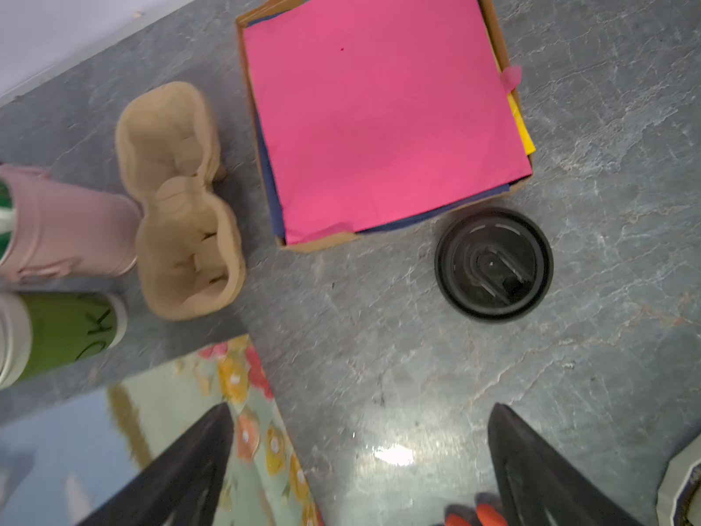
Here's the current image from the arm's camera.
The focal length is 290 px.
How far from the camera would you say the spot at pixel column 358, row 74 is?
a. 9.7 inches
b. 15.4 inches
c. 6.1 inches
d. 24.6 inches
a
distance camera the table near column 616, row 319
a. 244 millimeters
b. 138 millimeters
a
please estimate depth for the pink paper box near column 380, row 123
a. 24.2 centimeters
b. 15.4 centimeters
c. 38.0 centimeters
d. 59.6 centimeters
a
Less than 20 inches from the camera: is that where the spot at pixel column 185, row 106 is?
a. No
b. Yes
b
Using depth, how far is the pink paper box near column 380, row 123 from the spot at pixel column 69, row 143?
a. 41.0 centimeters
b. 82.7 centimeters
a
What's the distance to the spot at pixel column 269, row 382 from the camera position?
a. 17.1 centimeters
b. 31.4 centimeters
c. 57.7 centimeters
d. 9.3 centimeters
b
